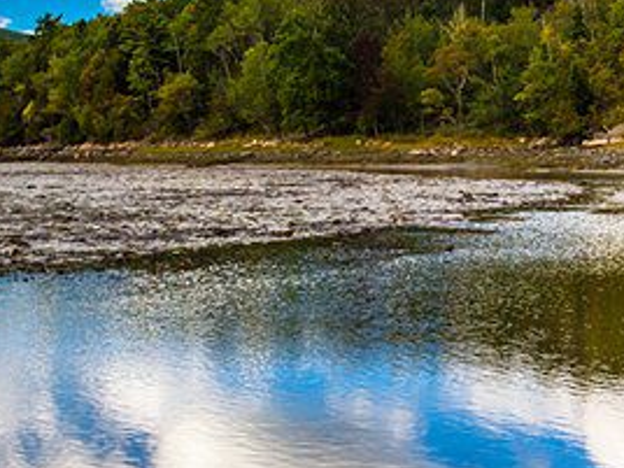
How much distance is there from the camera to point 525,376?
44.6 feet

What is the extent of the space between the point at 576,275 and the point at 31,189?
1911 inches

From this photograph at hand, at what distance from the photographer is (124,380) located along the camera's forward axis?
14.1 metres

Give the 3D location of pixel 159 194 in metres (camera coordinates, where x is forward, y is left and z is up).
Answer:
(56.38, 9.53, 2.63)

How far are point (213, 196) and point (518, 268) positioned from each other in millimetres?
31584

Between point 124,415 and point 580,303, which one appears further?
point 580,303

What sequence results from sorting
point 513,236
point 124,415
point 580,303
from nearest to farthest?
point 124,415 < point 580,303 < point 513,236

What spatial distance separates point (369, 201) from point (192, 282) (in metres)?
25.3

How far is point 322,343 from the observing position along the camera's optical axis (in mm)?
16214

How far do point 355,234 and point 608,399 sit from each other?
20.8 m

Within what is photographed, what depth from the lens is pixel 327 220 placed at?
125ft

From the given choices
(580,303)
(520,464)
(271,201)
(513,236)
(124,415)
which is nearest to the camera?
(520,464)

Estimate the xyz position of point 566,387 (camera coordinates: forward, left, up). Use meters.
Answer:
(12.83, -3.73, -2.21)

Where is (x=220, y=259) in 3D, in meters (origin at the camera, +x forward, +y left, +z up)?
(26.98, 2.72, -0.71)

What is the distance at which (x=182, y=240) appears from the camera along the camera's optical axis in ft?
104

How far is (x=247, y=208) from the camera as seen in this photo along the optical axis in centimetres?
4455

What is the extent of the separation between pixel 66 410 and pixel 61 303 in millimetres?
8209

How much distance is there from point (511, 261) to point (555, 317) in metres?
7.57

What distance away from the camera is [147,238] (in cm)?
3242

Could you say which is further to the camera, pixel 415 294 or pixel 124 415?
pixel 415 294

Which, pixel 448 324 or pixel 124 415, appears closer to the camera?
pixel 124 415

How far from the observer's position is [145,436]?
37.7 feet

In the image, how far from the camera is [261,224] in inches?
1439
